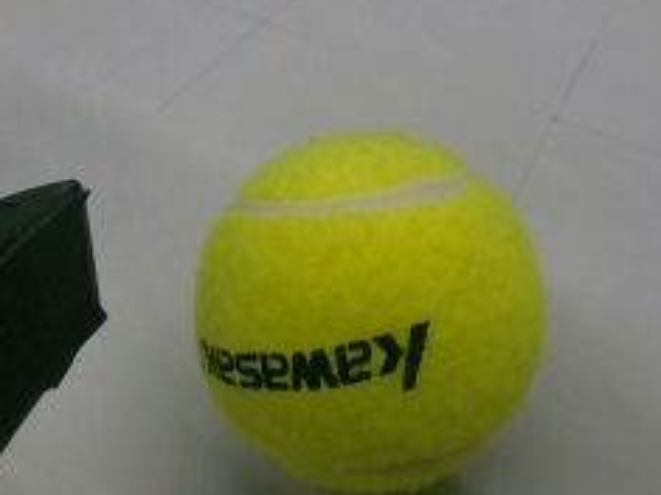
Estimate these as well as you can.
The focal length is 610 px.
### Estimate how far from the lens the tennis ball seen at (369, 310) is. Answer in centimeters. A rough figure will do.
Roughly 9 cm from the viewpoint.

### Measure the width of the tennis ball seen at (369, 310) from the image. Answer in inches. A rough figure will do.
About 2 in across.

